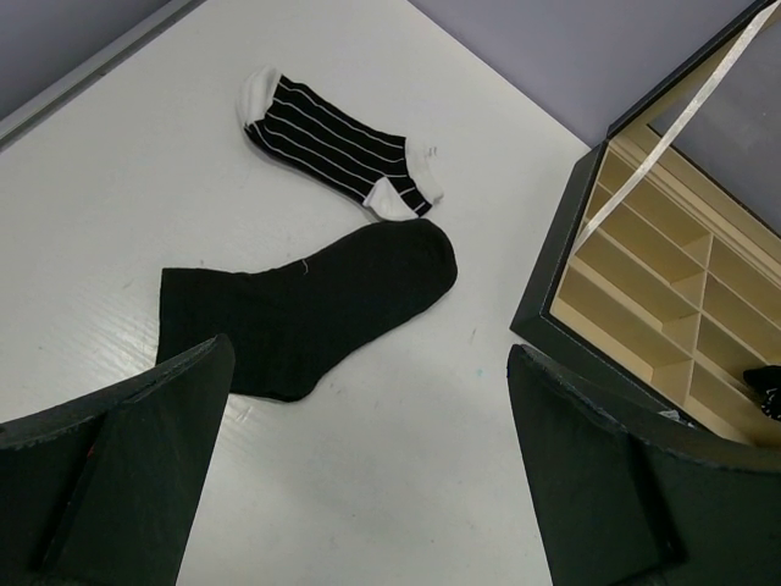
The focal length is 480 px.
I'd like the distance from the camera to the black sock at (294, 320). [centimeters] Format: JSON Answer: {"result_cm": 35.9}
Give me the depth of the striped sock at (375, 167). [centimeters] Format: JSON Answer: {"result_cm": 43.3}
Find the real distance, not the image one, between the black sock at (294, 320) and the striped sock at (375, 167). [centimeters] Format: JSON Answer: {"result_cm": 16.4}
